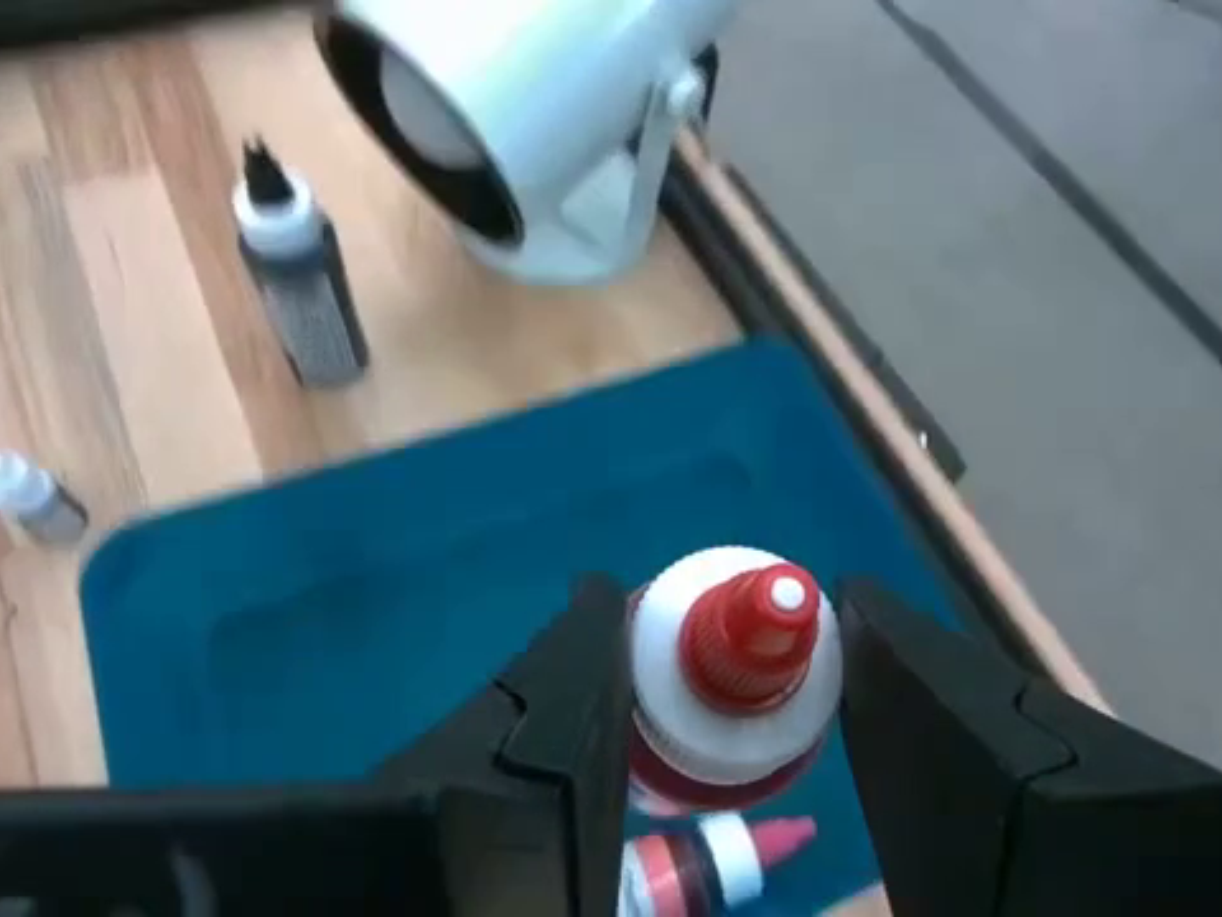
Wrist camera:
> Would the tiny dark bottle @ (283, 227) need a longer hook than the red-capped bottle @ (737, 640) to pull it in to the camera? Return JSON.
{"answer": "yes"}
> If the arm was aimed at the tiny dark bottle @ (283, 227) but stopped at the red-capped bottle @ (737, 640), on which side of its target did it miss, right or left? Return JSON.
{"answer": "right"}
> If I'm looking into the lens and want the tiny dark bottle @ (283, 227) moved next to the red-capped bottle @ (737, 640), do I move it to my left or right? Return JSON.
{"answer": "left"}
